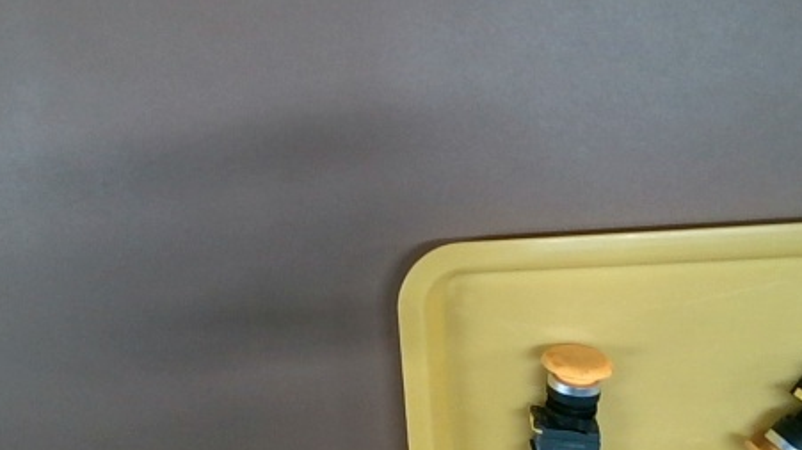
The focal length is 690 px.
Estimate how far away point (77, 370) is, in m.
0.44
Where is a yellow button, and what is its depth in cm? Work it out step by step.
Pixel: (577, 365)
Edges: (545, 365), (610, 365)
Size in the image = 610 − 545 = 65 px
True size ≈ 3.6 cm
Distance = focal length × true size / size in the image = 690 × 3.6 / 65 = 38.2 cm
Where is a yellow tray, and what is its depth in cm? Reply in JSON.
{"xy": [712, 319], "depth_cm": 38.5}
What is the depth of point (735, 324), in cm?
38.4
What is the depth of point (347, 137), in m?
0.39
